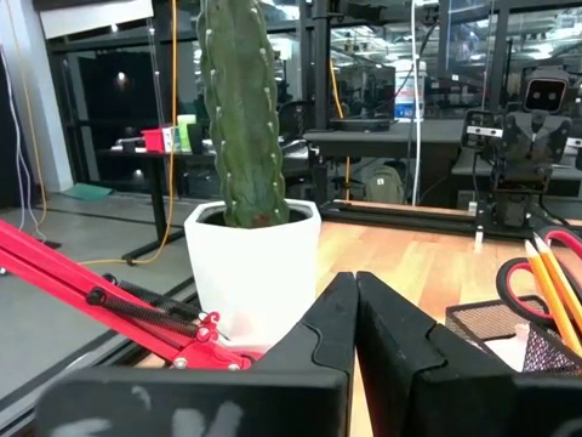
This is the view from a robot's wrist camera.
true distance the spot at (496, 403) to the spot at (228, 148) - 0.35 m
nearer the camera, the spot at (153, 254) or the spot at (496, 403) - the spot at (496, 403)
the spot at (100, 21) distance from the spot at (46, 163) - 1.70 m
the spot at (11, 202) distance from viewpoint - 4.21 m
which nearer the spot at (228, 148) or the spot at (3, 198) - the spot at (228, 148)
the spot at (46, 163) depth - 4.63 m
